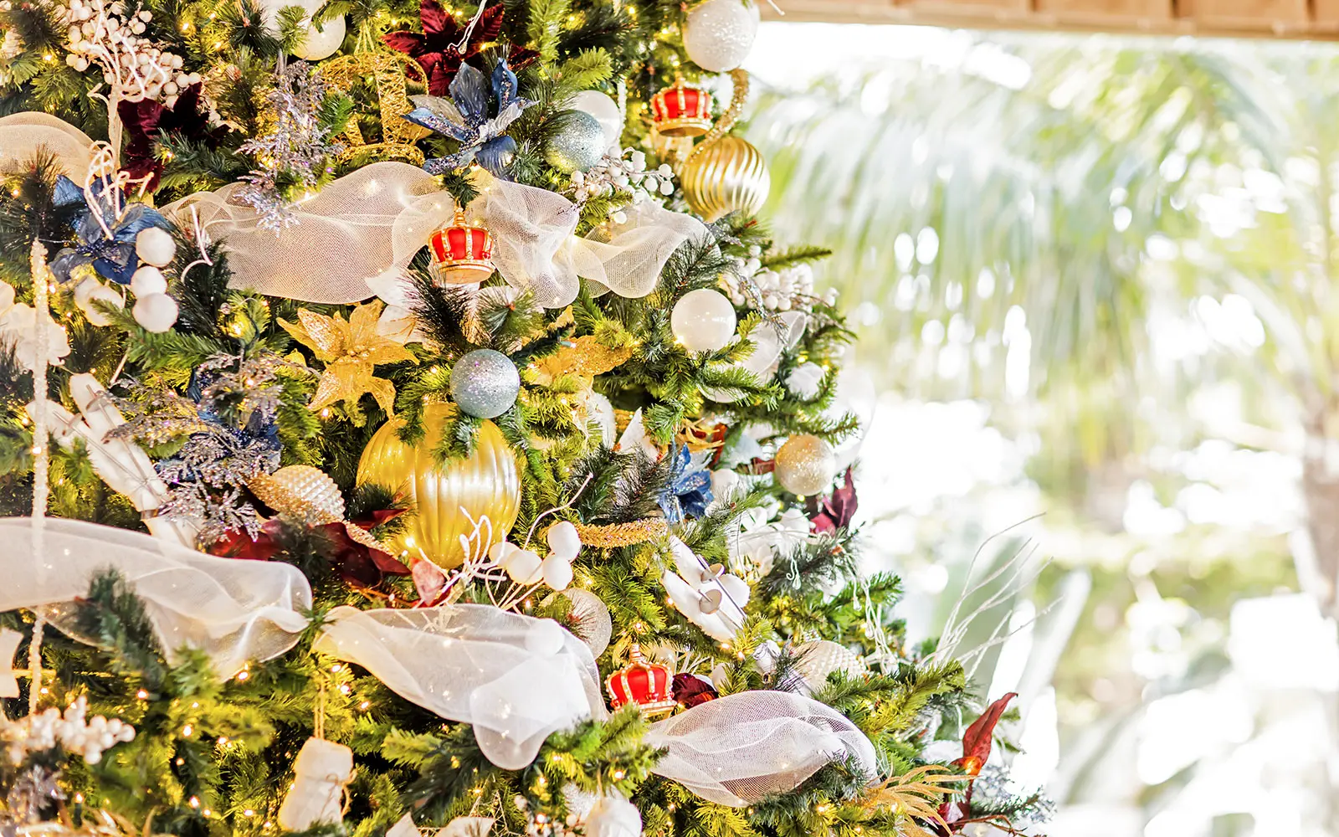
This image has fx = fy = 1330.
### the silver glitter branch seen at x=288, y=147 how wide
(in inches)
Roughly 4.2 inches

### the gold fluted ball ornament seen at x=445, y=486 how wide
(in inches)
Roughly 7.5 inches

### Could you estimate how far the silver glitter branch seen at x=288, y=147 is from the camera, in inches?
Roughly 59.2 inches

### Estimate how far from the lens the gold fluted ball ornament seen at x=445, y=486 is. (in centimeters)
Roughly 151.8 centimeters

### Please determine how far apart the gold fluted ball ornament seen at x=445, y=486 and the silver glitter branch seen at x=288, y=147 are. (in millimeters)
Roughly 421 millimeters

